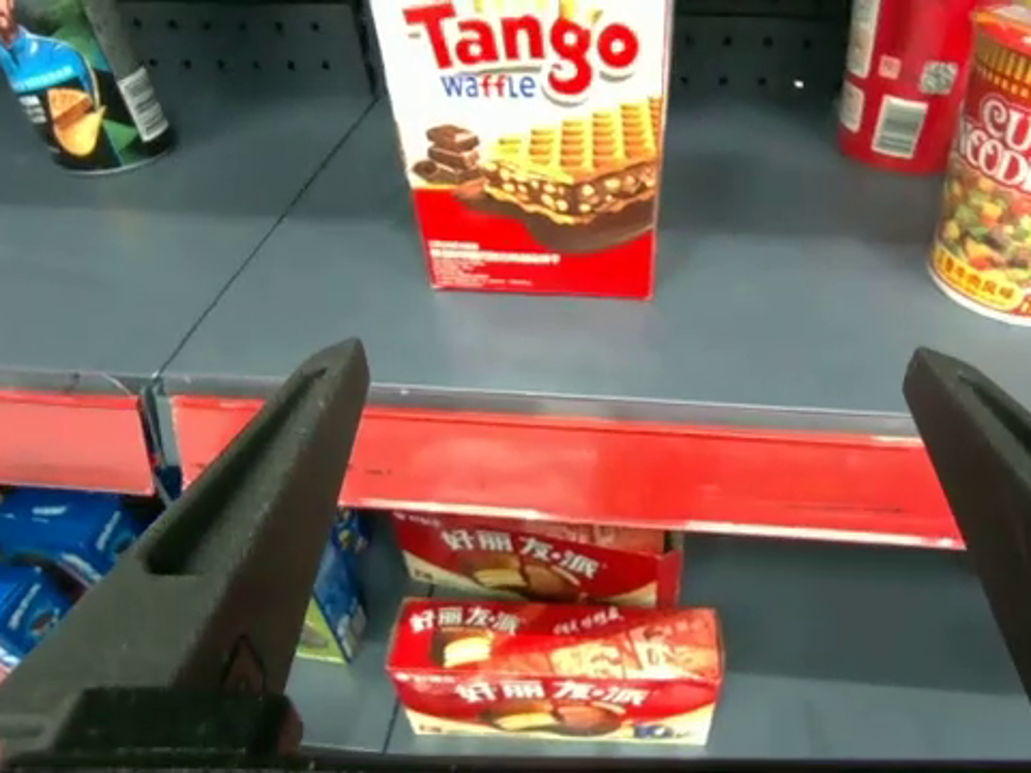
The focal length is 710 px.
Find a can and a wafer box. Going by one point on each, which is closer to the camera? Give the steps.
Can: pixel (59, 44), depth ≈ 35.9 cm
Wafer box: pixel (525, 78), depth ≈ 25.8 cm
Comparison: 25.8 < 35.9
Closer to the camera: wafer box
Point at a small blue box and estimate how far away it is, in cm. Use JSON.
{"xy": [71, 529], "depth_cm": 56.2}
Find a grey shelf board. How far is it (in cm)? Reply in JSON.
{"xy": [782, 325], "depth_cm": 28.9}
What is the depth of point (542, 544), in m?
0.59
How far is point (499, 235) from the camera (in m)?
0.29
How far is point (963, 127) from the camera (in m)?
0.27
